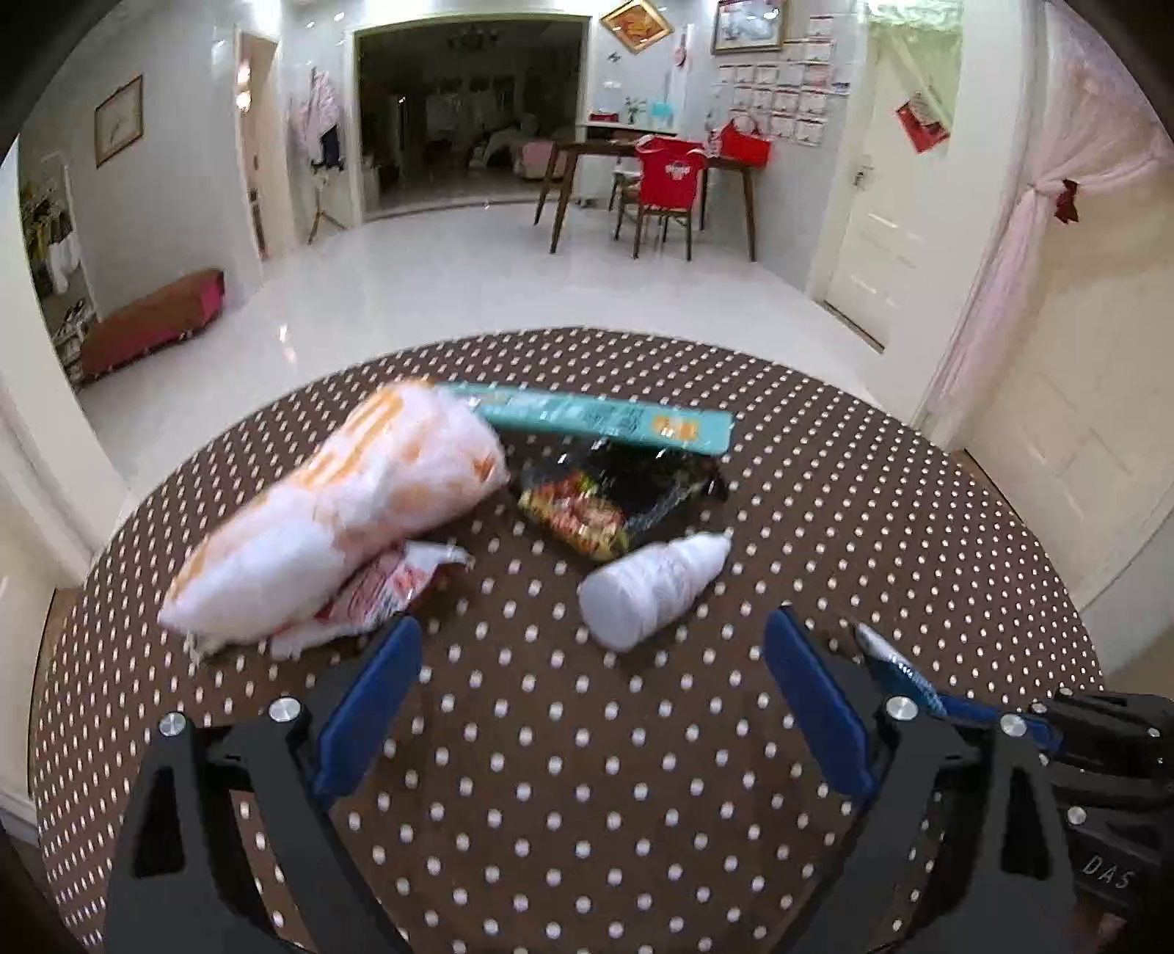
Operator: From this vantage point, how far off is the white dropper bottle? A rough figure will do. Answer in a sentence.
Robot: The distance between the lens and the white dropper bottle is 0.13m.
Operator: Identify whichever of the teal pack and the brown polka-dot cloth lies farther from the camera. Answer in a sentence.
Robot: Looking at the teal pack and the brown polka-dot cloth, the one further back is the teal pack.
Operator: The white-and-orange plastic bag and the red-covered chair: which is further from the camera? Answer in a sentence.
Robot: Ranking the white-and-orange plastic bag and the red-covered chair by depth, the farther comes out as the red-covered chair.
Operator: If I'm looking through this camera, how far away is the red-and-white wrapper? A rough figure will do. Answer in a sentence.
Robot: The estimated depth of the red-and-white wrapper from the camera is 0.13m.
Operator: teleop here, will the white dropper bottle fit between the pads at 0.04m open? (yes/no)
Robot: yes
